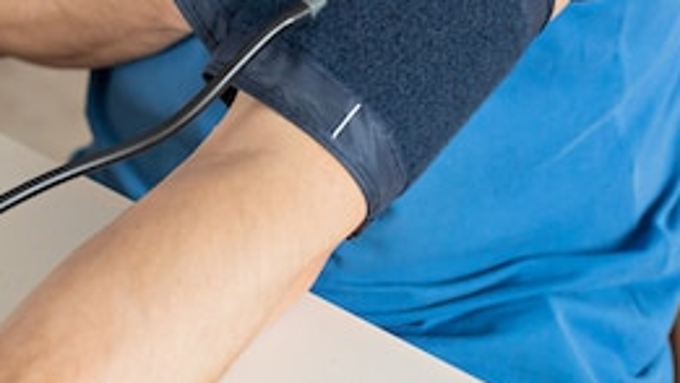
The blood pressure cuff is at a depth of 1.25 m.
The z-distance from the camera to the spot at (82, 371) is 1.19 m.
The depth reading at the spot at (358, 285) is 1.56 m.
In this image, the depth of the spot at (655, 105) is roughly 1.54 m.
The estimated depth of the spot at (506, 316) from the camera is 1.54 m.
